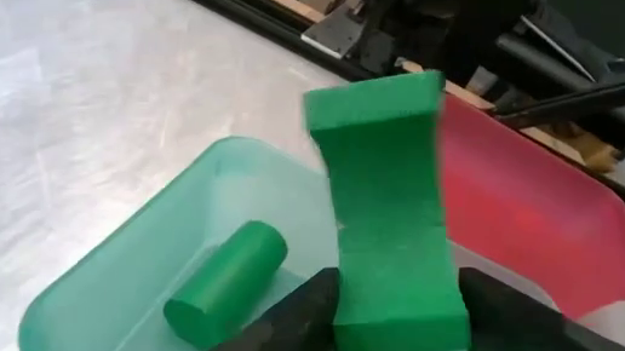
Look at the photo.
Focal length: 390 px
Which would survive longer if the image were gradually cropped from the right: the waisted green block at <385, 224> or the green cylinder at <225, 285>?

the green cylinder

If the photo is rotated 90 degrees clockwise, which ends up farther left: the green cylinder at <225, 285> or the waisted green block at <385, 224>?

the green cylinder

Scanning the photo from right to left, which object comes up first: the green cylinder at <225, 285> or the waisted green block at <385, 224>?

the waisted green block

